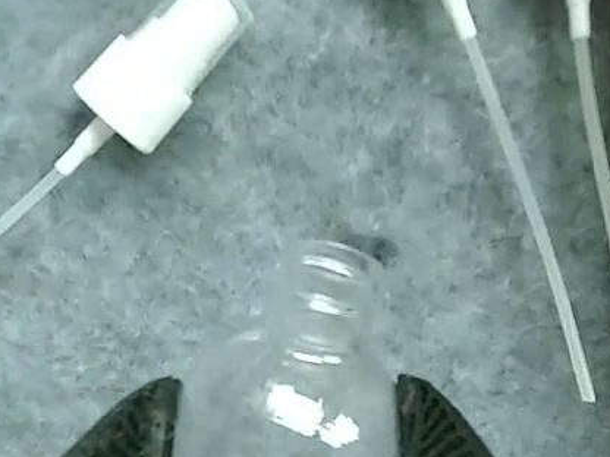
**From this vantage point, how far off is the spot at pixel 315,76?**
roughly 17.0 centimeters

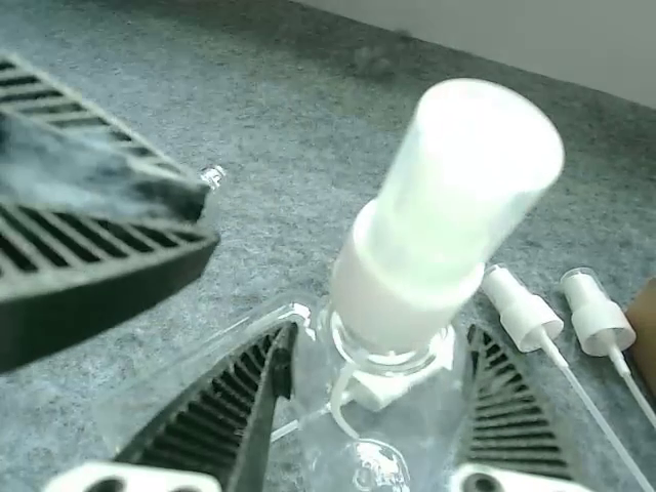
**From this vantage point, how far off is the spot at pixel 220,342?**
roughly 21.6 centimeters

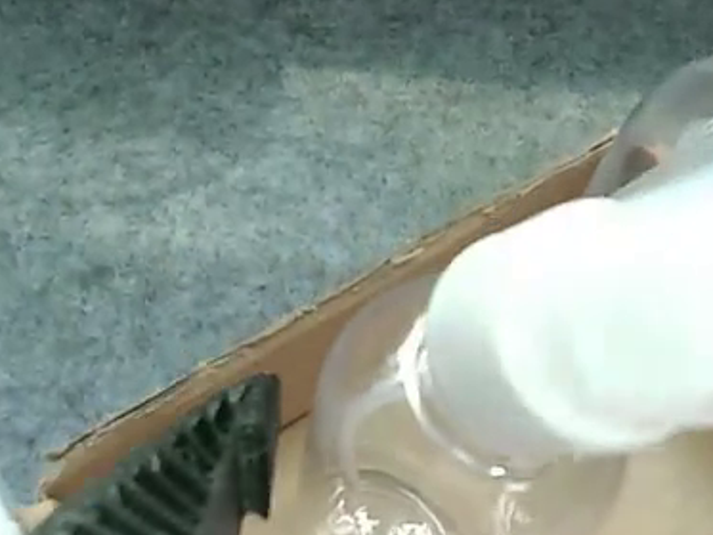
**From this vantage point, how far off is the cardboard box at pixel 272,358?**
roughly 16.5 centimeters

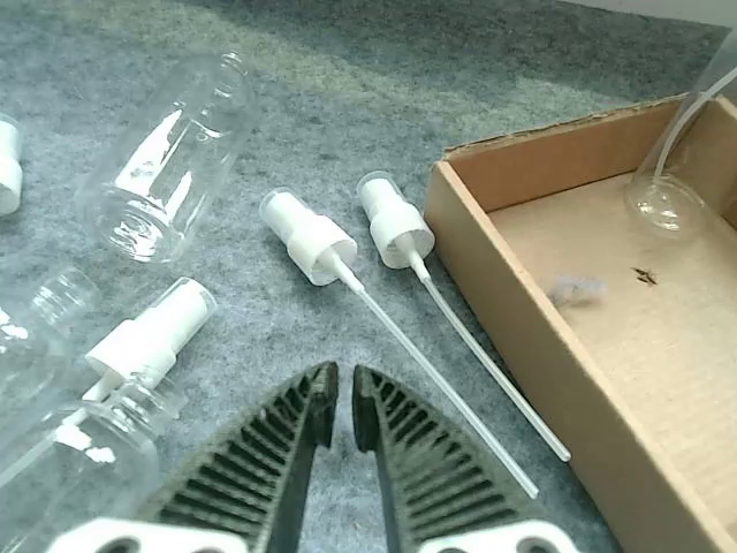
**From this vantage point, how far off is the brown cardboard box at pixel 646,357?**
roughly 20.1 centimeters

